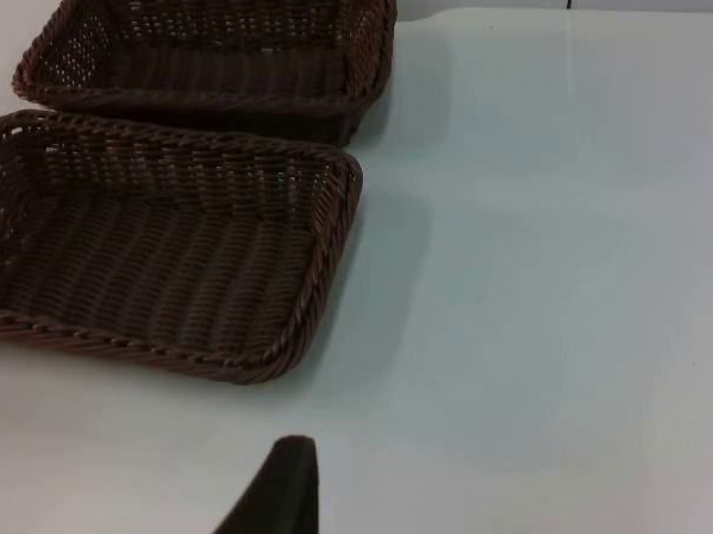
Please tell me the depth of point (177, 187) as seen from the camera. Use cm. 54.1 centimeters
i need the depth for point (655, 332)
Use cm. 46.3 centimeters
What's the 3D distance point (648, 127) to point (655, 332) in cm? 20.8 centimeters
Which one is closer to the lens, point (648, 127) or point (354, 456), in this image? point (354, 456)
